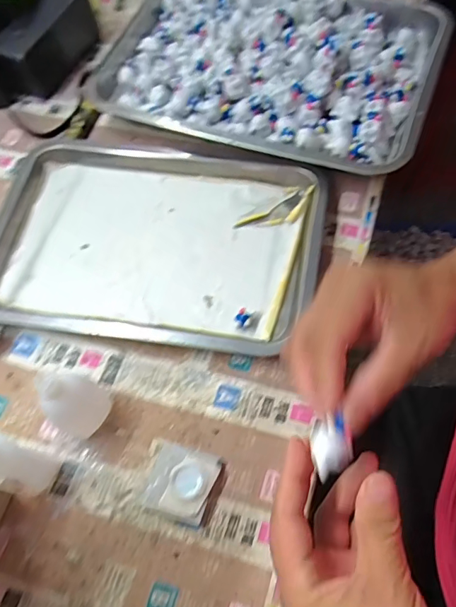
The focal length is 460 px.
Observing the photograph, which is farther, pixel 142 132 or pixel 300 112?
pixel 142 132

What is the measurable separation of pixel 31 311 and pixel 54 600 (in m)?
0.245

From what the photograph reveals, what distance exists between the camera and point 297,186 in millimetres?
470

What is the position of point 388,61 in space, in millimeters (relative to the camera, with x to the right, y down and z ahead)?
(168, -248, 495)

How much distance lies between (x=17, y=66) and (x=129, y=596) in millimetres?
542

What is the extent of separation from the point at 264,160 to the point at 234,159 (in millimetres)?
31

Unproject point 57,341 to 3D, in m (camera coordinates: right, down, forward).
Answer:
(-0.152, 0.036, 0.424)

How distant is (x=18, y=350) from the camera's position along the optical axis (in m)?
0.421

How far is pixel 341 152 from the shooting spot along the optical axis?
0.437m

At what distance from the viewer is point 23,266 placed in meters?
0.463

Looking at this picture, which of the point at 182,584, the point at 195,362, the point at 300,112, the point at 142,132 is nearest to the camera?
the point at 182,584

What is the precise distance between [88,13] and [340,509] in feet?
1.990

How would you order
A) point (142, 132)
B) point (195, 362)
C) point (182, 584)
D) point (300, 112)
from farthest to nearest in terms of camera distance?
point (142, 132) → point (300, 112) → point (195, 362) → point (182, 584)

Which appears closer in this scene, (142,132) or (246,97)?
(246,97)

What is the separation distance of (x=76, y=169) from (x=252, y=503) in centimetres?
37.9

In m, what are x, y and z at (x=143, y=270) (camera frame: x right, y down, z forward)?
(-0.079, -0.030, 0.453)

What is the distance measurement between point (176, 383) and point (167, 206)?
0.190m

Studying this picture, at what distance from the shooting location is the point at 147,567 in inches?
12.57

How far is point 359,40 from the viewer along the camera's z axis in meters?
0.505

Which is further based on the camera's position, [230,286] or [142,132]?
[142,132]

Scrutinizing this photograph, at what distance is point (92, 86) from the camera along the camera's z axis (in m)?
0.522

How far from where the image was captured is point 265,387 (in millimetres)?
377

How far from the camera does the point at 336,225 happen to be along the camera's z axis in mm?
451
